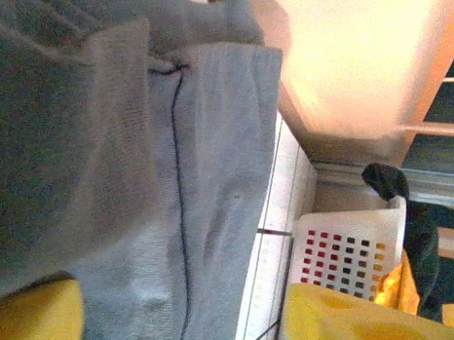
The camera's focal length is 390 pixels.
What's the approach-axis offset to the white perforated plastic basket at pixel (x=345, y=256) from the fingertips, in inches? I'd say 9.5 inches.
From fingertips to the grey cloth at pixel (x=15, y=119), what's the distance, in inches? About 2.2 inches.
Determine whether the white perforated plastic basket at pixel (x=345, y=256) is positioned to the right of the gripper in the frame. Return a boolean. True
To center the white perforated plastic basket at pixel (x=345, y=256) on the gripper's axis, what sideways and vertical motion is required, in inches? Move 6.7 inches right and 7.5 inches down.
